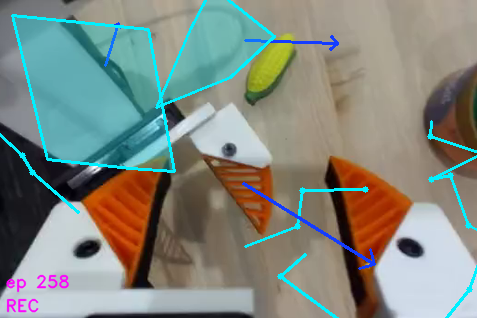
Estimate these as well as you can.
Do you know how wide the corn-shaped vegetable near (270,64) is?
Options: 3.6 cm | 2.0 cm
3.6 cm
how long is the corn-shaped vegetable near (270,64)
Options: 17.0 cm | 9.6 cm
9.6 cm
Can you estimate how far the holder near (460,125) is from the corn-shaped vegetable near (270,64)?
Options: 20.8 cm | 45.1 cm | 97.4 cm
20.8 cm
